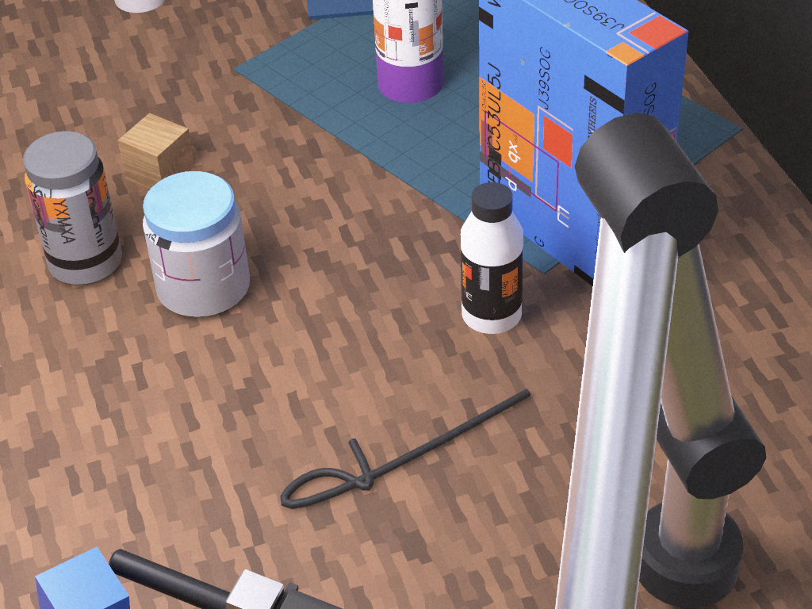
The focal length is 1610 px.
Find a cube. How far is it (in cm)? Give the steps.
Pixel: (155, 151)
Edge pixels: (121, 156), (191, 143)
Size in pixels = sqrt((191 - 121)**2 + (156 - 143)**2) = 71 px
Real size ~ 5.9 cm
Distance = focal length * real size / size in pixels = 1610 * 5.9 / 71 = 133.8 cm
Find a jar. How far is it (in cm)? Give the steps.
Pixel: (72, 208)
Edge pixels: (53, 132), (91, 282)
Size in pixels = sqrt((91 - 53)**2 + (282 - 132)**2) = 155 px
Real size ~ 12.4 cm
Distance = focal length * real size / size in pixels = 1610 * 12.4 / 155 = 128.8 cm
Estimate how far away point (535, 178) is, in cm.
125.9
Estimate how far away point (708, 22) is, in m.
2.141
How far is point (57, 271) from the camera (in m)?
1.284
